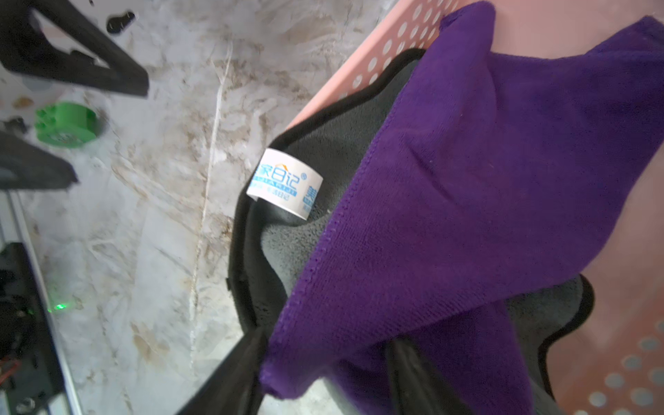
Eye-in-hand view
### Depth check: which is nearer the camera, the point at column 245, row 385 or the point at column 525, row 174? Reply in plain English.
The closer one is the point at column 245, row 385.

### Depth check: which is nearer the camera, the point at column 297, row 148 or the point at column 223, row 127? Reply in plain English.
The closer one is the point at column 297, row 148.

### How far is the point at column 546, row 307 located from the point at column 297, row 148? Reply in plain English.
Approximately 0.171 m.

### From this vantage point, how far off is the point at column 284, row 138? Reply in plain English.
About 0.139 m from the camera.

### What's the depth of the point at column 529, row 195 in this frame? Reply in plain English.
0.147 m.

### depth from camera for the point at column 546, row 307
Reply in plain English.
That's 0.136 m.

